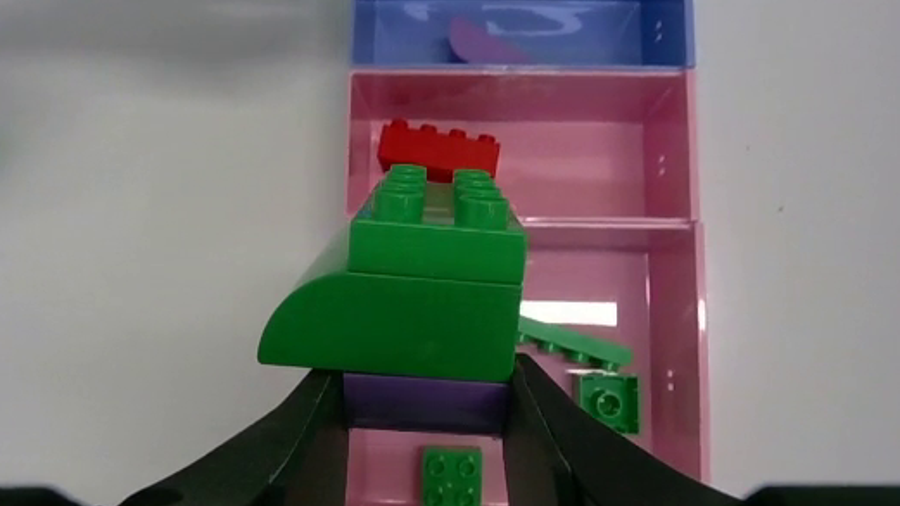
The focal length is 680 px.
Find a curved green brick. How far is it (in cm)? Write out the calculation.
Pixel: (354, 322)
Opposite edges: (289, 296), (516, 318)
Size in pixels = √((516 − 289)² + (318 − 296)²) = 228 px
Physical size ≈ 4.1 cm
Depth = focal length × physical size ÷ size in pixels = 680 × 4.1 ÷ 228 = 12.2 cm
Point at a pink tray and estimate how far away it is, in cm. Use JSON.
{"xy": [596, 158], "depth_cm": 39.1}
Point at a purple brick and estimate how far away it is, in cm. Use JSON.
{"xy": [382, 403], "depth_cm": 13.2}
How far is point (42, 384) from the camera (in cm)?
38.9
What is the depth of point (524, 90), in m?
0.346
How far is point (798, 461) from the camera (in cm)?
37.2
